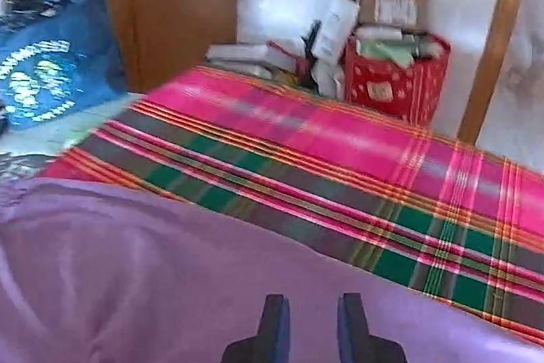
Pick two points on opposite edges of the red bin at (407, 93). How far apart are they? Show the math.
Physical span ≈ 31.2 cm
Edge pixels: (344, 59), (442, 84)
Apparent span = √((442 - 344)² + (84 - 59)²) = 101 px
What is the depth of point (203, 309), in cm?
33.2
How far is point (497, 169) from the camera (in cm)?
54.3
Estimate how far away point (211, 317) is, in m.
0.33
